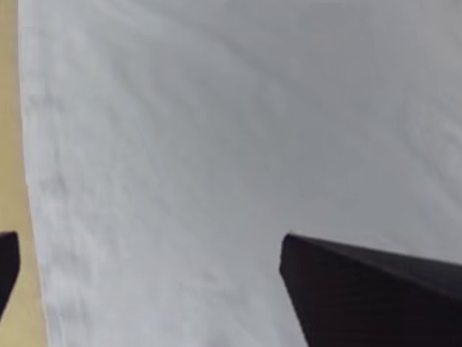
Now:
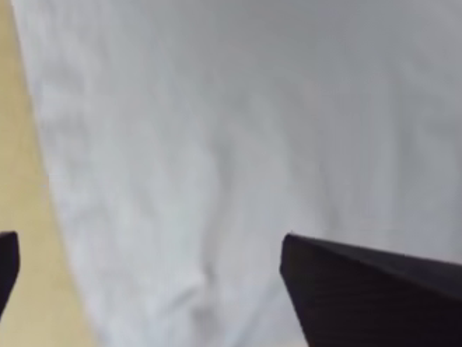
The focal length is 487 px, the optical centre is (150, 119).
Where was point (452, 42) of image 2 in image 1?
[447, 228]
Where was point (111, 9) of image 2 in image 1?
[122, 200]
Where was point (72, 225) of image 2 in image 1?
out of view
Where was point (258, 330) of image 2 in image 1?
out of view
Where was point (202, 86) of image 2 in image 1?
[204, 282]
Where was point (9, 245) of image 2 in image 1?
on the gripper
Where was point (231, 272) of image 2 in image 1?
out of view
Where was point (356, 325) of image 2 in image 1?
on the gripper
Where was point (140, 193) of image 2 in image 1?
out of view
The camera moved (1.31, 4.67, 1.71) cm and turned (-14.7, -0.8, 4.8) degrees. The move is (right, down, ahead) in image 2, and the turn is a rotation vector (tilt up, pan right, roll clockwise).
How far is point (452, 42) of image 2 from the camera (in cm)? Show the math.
Same point in image 1: (447, 228)
Lens distortion: too large to triangulate
Depth by eye ≈ 36.4 cm
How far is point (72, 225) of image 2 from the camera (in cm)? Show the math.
Same point in image 1: out of view, so can't triangulate
Depth by eye ≈ 28.4 cm
